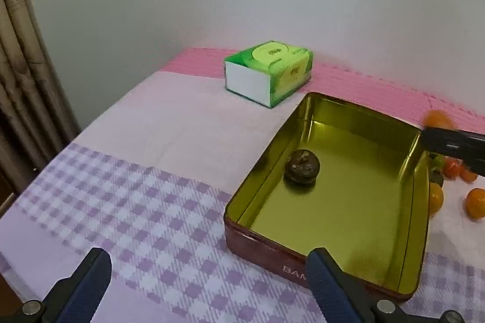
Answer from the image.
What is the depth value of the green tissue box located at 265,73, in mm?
364 millimeters
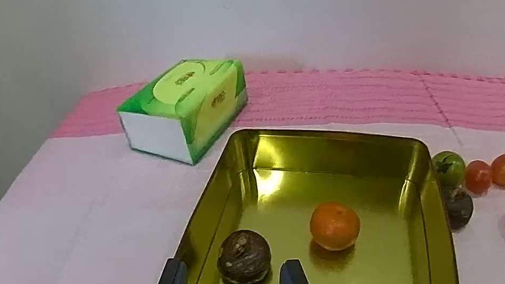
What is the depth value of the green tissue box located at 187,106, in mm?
318 millimeters
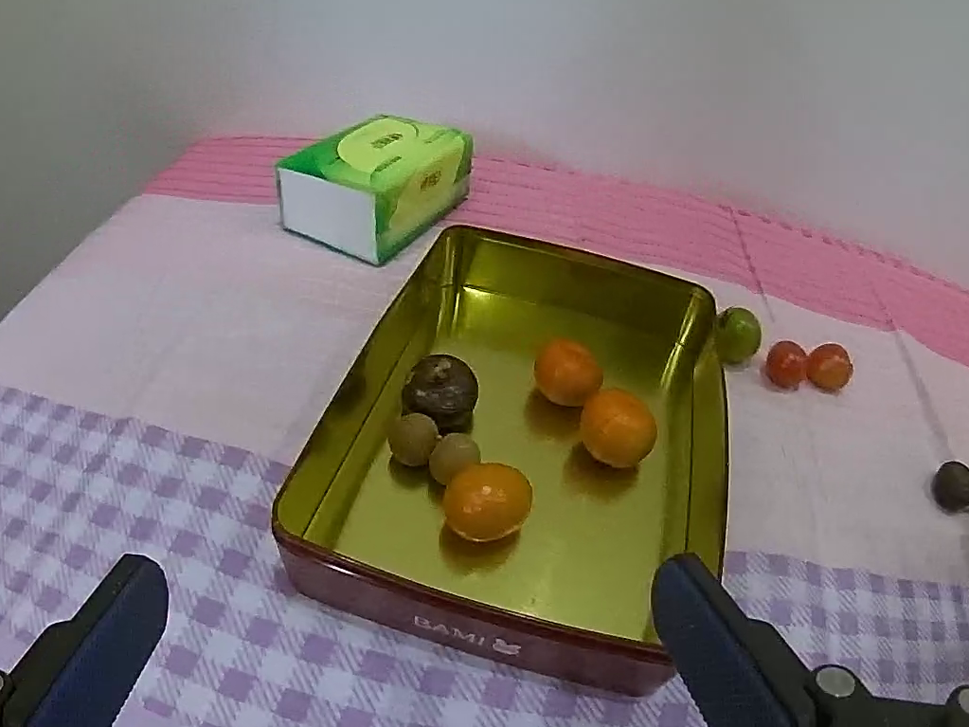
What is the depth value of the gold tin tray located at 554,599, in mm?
238 millimeters
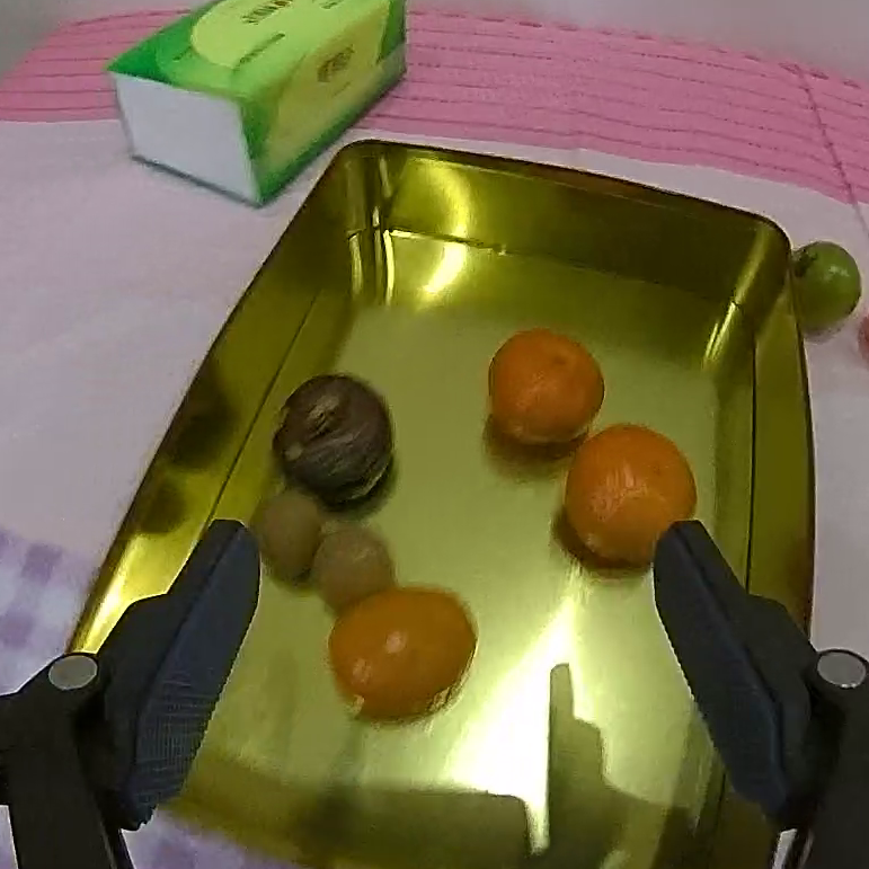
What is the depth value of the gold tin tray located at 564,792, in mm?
164 millimeters
